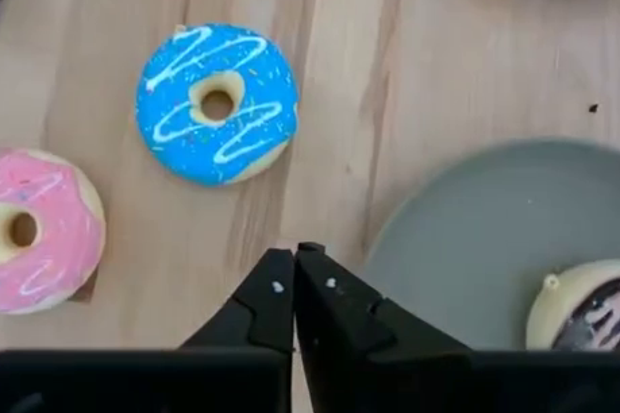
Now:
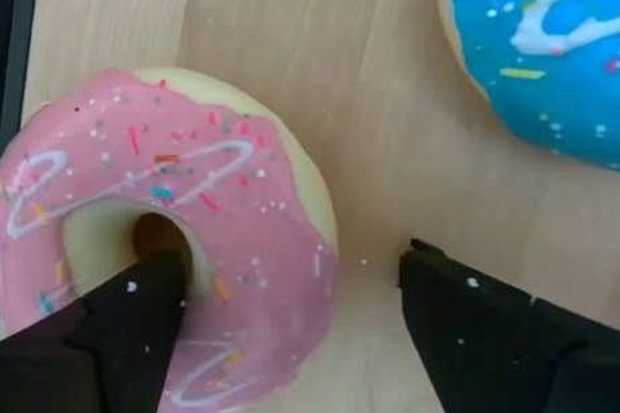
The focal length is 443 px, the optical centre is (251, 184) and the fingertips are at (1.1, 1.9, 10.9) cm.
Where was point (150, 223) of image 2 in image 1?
[22, 225]
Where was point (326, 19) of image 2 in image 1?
[105, 129]
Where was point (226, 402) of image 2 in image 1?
[48, 290]
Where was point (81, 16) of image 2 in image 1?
out of view
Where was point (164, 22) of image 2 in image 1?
[32, 129]
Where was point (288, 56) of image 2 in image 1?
[90, 143]
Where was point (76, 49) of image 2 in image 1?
out of view
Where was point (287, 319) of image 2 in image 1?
[74, 245]
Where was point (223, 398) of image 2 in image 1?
[46, 288]
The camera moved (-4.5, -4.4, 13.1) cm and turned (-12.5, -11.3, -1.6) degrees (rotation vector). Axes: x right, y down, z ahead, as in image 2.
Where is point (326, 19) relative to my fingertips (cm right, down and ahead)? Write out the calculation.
Match in image 1: (105, 129)
Lens distortion: small
Corrected for the turn = (105, 129) rotated by (12.5, 11.3, 1.6) degrees = (195, 28)
Parallax in x = 195 − 326 = -131 px
Pixels from centre = 195 − 251 = -56 px
Depth = (focal length × move right − pixels from centre × move ahead) ÷ parallax = (443 × (-4.5) − (-56) × 13.1) ÷ (-131) = (-1993.5 − (-733.6)) ÷ (-131) = -1259.9 ÷ (-131) = 9.6 cm
Right of the camera = (x − centre x) × depth ÷ focal length = (326 − 251) × 9.6 ÷ 443 = 1.6 cm
Down from the camera = (y − centre y) × depth ÷ focal length = (19 − 184) × 9.6 ÷ 443 = -3.6 cm
Offset = (right, down, depth) − fingertips = (1.6, -3.6, 9.6) − (1.1, 1.9, 10.9) = (0.5, -5.5, -1.3) cm
Would closing now pinch that exact spot? no
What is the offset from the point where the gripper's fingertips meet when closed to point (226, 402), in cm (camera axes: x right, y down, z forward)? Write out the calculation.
Match in image 1: (48, 290)
Lens distortion: small
Corrected for the turn = (48, 290) rotated by (12.5, 11.3, 1.6) degrees = (149, 184)
Parallax in y = 184 − 402 = -218 px
Pixels from centre = 184 − 184 = 0 px
Depth = (focal length × move down − pixels from centre × move ahead) ÷ parallax = (443 × (-4.4) − 0 × 13.1) ÷ (-218) = (-1949.2 − 0) ÷ (-218) = -1949.2 ÷ (-218) = 8.9 cm
Right of the camera = (x − centre x) × depth ÷ focal length = (226 − 251) × 8.9 ÷ 443 = -0.5 cm
Down from the camera = (y − centre y) × depth ÷ focal length = (402 − 184) × 8.9 ÷ 443 = 4.4 cm
Offset = (right, down, depth) − fingertips = (-0.5, 4.4, 8.9) − (1.1, 1.9, 10.9) = (-1.6, 2.5, -2.0) cm
Would closing now pinch that exact spot? maybe
